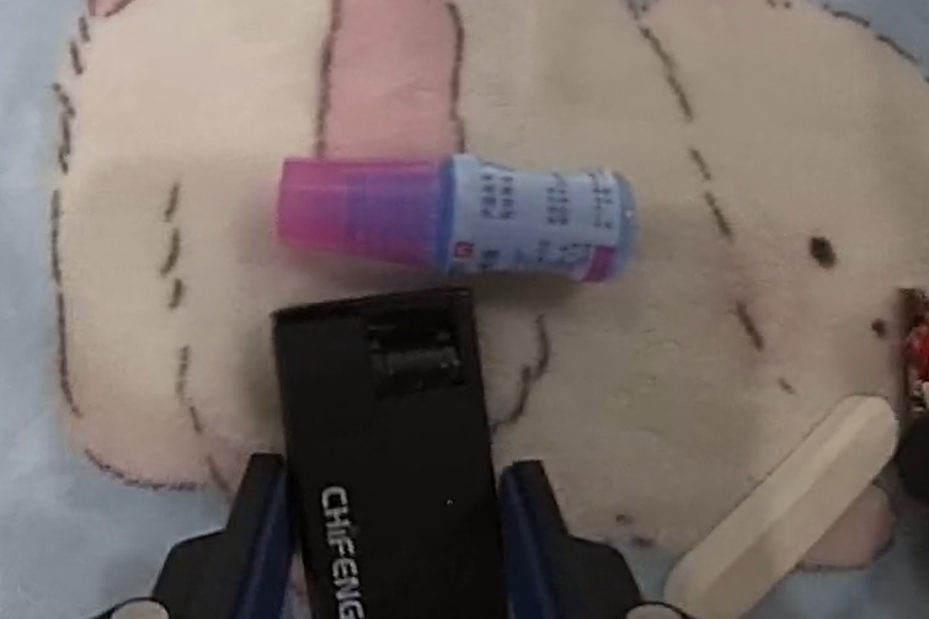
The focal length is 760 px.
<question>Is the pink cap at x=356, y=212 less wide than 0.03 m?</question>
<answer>yes</answer>
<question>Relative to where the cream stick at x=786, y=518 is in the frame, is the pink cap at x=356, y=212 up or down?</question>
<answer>up</answer>
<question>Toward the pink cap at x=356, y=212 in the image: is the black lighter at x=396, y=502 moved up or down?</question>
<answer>up</answer>
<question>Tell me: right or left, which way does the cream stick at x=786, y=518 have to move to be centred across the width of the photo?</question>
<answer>left</answer>
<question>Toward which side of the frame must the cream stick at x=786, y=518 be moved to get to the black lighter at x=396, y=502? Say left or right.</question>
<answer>left</answer>
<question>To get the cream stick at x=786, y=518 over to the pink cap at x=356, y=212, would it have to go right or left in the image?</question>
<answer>left</answer>
